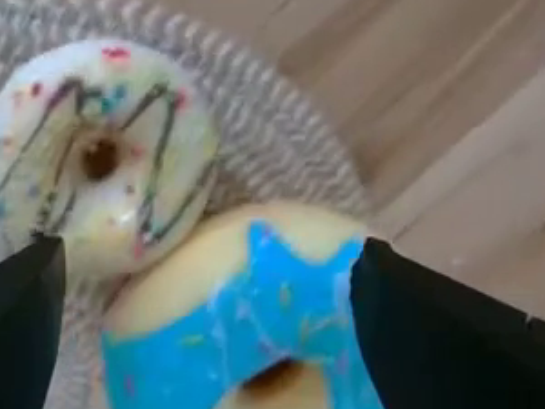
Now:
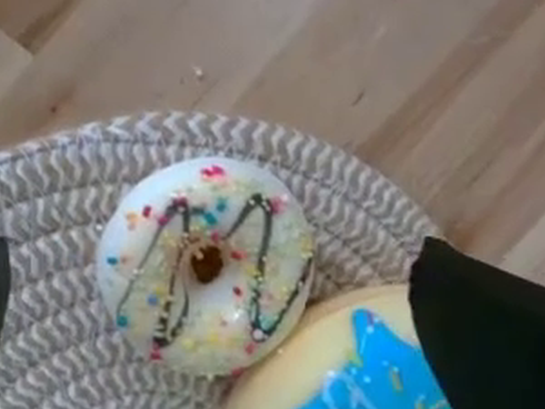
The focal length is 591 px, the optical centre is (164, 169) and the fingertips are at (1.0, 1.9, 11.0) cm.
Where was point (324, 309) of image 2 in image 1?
[220, 220]
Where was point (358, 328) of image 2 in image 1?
[253, 239]
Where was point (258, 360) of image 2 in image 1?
[145, 267]
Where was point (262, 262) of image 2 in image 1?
[159, 160]
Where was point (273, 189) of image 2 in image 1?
[180, 82]
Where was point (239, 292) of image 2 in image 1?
[132, 191]
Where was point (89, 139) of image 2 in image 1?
out of view
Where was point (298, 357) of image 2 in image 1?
[188, 265]
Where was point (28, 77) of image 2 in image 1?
out of view
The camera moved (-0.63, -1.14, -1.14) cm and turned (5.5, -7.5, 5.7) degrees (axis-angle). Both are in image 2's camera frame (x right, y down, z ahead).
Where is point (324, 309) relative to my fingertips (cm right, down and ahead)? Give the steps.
In image 1: (220, 220)
Lens distortion: small
With the camera's turn undone = (220, 220) rotated by (-5.5, 7.5, -5.7) degrees = (309, 270)
Parallax in y = 270 - 309 = -39 px
Pixels from centre = 270 - 169 = 101 px
Depth = (focal length × move down - pixels from centre × move ahead) / parallax = (591 × (-1.14) - 101 × (-1.14)) / (-39) = (-673.74 - (-115.14)) / (-39) = -558.6 / (-39) = 14.3 cm
Right of the camera = (x - centre x) × depth / focal length = (324 - 164) × 14.3 / 591 = 3.9 cm
Down from the camera = (y - centre y) × depth / focal length = (309 - 169) × 14.3 / 591 = 3.4 cm
Offset = (right, down, depth) - fingertips = (3.9, 3.4, 14.3) - (1.0, 1.9, 11.0) = (2.9, 1.5, 3.3) cm
Would the fingertips close on that exact spot? no
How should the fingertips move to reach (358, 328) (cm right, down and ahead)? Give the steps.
In image 1: (253, 239)
Lens distortion: small
With the camera's turn undone = (253, 239) rotated by (-5.5, 7.5, -5.7) degrees = (346, 287)
Parallax in y = 287 - 328 = -41 px
Pixels from centre = 287 - 169 = 118 px
Depth = (focal length × move down - pixels from centre × move ahead) / parallax = (591 × (-1.14) - 118 × (-1.14)) / (-41) = (-673.74 - (-134.52)) / (-41) = -539.22 / (-41) = 13.2 cm
Right of the camera = (x - centre x) × depth / focal length = (358 - 164) × 13.2 / 591 = 4.3 cm
Down from the camera = (y - centre y) × depth / focal length = (328 - 169) × 13.2 / 591 = 3.6 cm
Offset = (right, down, depth) - fingertips = (4.3, 3.6, 13.2) - (1.0, 1.9, 11.0) = (3.3, 1.7, 2.2) cm
Would the fingertips close on that exact spot? no
